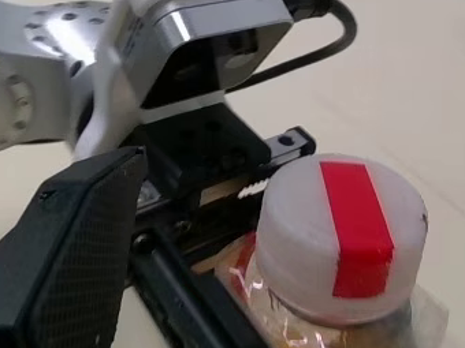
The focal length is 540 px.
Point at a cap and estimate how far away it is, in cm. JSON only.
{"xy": [341, 227], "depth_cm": 11.3}
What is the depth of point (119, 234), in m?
0.09
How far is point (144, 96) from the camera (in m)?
0.17
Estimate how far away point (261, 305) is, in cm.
13.0
